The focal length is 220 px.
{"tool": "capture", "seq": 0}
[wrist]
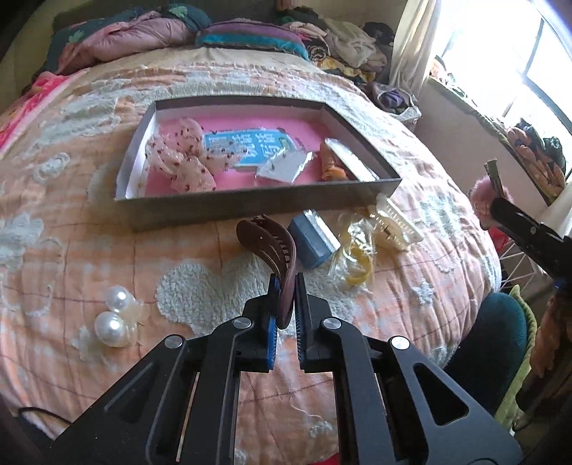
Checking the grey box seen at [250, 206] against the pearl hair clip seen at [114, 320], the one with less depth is the pearl hair clip.
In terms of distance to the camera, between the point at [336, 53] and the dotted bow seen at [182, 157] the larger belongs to the point at [336, 53].
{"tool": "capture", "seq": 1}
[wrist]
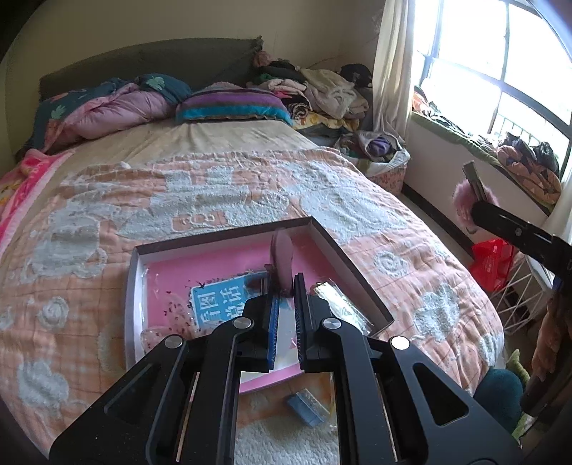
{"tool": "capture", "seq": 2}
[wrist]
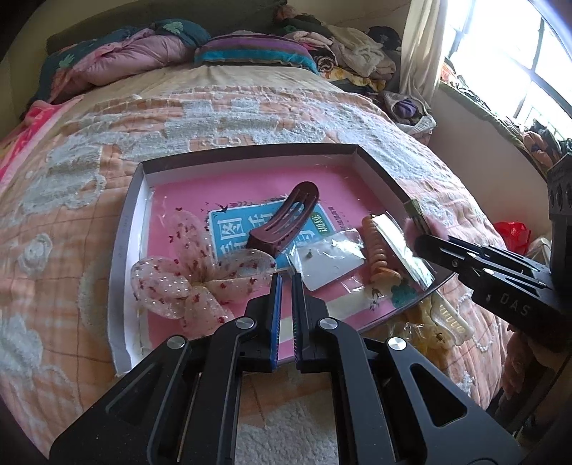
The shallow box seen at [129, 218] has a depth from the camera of 0.170 m.
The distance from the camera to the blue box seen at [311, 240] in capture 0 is 0.179 m.
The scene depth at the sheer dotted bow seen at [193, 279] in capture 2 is 0.149 m.
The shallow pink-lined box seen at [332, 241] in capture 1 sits 0.341 m from the camera.
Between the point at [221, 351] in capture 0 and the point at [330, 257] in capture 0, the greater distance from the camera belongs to the point at [330, 257] in capture 0.
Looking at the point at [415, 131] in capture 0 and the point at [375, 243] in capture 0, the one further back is the point at [415, 131] in capture 0.
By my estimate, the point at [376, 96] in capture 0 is 1.248 m from the camera.
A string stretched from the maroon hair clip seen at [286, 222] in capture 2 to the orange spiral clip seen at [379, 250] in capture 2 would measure 0.094 m.
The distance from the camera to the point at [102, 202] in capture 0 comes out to 0.170 m.
